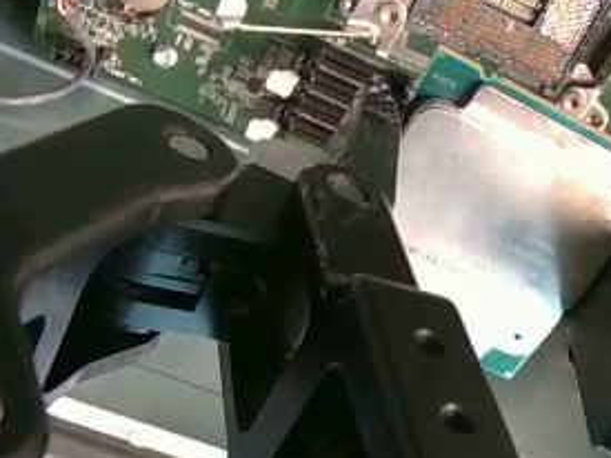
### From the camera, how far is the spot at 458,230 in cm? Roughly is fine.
14cm

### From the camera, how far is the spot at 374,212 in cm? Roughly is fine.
11cm

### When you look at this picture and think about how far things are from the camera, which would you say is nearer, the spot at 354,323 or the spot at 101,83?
the spot at 354,323

